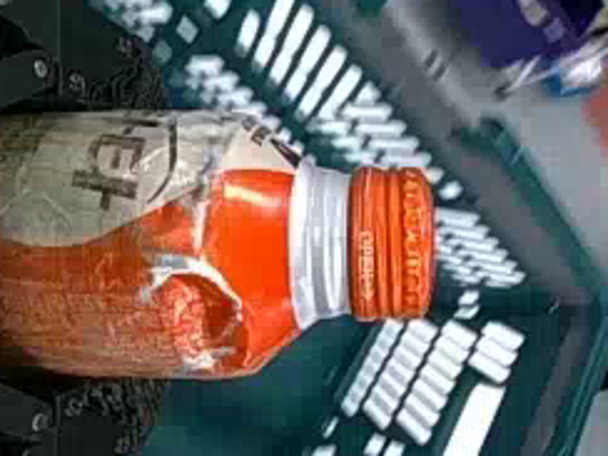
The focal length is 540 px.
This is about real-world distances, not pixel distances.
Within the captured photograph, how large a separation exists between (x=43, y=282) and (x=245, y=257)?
48 millimetres

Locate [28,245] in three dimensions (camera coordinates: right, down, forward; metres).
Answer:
(-0.065, 0.004, 0.137)

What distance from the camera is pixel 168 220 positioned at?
0.423ft

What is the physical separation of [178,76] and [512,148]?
0.248 m

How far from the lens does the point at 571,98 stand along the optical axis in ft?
7.109

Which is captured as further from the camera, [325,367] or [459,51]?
[459,51]

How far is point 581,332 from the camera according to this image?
337 mm

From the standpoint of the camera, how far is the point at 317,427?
477mm

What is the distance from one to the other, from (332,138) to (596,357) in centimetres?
22.4

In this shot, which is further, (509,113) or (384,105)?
(509,113)

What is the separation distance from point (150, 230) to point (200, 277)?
0.62 inches

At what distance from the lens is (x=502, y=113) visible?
1952mm

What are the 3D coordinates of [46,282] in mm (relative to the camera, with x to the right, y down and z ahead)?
(-60, 13, 135)

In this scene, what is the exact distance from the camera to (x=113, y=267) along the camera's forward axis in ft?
0.426

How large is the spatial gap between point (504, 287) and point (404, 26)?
0.736 feet

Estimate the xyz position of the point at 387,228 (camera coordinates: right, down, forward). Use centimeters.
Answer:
(2.1, 0.0, 13.4)

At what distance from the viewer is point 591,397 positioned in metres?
0.316

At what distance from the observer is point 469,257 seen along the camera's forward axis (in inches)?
15.42

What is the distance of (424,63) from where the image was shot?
0.870 ft

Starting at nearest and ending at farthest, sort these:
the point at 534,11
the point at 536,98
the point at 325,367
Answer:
the point at 325,367 → the point at 534,11 → the point at 536,98

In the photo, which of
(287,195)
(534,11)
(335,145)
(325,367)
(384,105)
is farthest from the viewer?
(534,11)

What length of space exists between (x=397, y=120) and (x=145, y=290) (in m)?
0.219

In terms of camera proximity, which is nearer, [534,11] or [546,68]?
[534,11]
